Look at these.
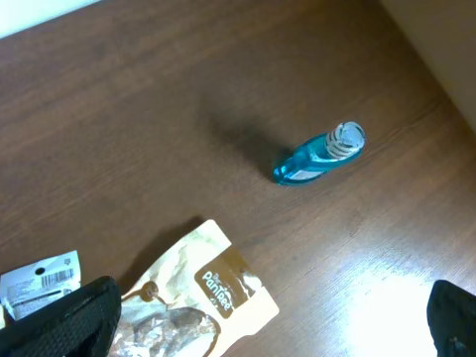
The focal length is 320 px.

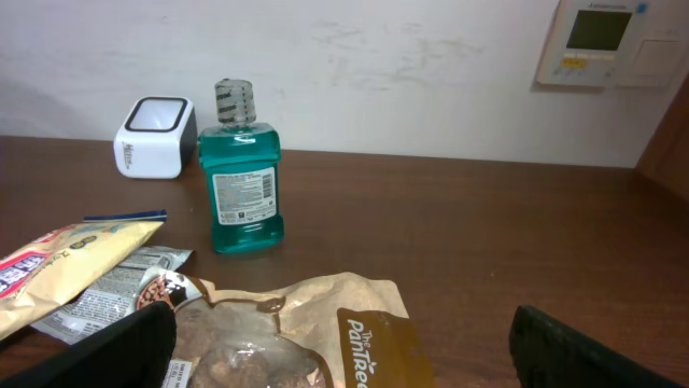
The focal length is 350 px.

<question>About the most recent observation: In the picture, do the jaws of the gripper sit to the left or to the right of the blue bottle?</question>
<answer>right</answer>
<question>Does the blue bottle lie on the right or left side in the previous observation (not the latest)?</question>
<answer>right</answer>
